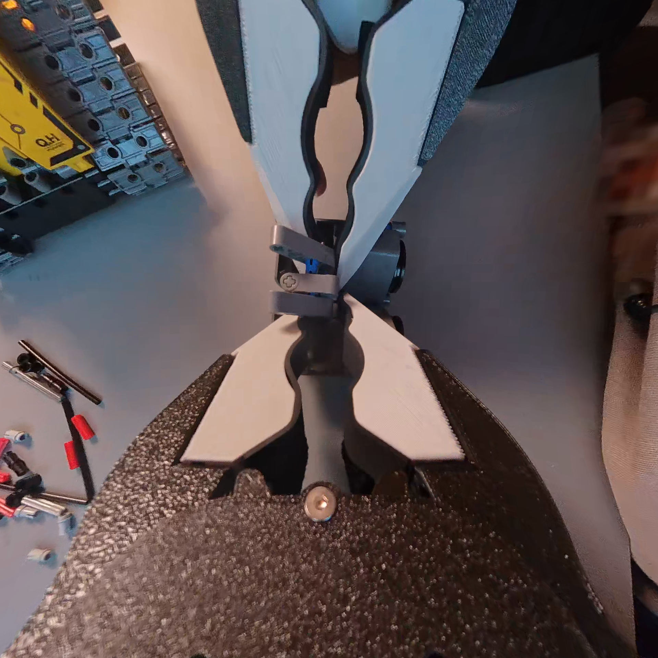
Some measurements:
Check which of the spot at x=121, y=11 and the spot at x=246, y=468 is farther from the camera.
the spot at x=121, y=11

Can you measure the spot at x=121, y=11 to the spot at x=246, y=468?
33.9 cm

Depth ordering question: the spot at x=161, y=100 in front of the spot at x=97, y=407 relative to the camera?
no

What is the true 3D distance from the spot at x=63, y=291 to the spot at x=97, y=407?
7.9 cm

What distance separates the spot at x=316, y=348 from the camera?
13.2 cm

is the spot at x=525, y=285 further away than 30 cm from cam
no

